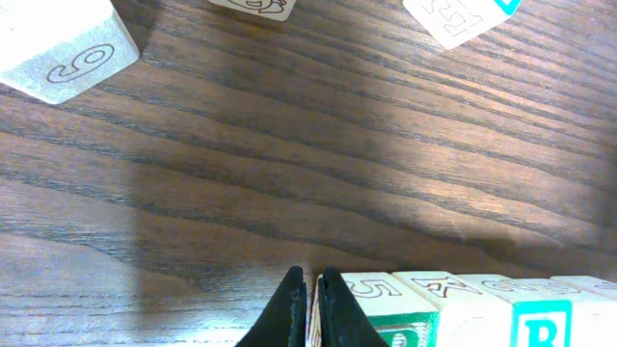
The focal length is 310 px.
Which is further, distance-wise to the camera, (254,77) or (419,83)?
(419,83)

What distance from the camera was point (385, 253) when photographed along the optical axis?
4.94 inches

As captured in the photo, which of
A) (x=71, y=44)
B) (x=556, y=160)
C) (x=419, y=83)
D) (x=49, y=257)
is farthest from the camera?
(x=556, y=160)

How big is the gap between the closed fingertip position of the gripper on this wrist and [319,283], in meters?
0.010

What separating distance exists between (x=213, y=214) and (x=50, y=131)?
0.054 metres

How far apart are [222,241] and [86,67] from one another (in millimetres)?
64

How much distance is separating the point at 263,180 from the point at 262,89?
0.107ft

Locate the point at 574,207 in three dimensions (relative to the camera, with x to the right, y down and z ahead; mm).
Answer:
(134, 17, 158)

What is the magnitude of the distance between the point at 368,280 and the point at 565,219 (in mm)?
116

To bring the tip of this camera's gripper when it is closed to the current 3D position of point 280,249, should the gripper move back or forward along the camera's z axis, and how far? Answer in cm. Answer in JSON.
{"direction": "forward", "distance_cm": 1.8}

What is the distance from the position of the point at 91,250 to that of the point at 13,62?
0.056 meters

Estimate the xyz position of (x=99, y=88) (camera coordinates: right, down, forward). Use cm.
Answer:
(-6.6, -2.7, 9.6)

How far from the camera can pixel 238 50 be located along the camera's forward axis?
10.9 cm

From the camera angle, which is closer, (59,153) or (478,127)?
(59,153)

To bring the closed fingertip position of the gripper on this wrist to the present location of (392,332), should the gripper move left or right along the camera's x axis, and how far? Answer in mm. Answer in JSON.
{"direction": "right", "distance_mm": 24}

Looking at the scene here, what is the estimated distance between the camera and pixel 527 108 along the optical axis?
148 mm

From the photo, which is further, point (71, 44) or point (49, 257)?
point (49, 257)

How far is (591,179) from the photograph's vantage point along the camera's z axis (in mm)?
161

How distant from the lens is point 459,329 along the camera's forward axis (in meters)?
0.097

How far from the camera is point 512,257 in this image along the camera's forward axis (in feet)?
0.477

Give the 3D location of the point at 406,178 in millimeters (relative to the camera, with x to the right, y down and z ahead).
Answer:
(39, 2, 128)

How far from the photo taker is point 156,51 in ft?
0.331

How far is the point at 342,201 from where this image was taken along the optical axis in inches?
4.72

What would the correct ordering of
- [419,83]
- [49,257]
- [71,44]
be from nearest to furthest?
1. [71,44]
2. [49,257]
3. [419,83]

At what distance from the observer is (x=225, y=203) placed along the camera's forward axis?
0.352 feet

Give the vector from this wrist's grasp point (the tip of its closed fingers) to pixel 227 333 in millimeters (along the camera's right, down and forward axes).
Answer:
(-28, 22, 12)
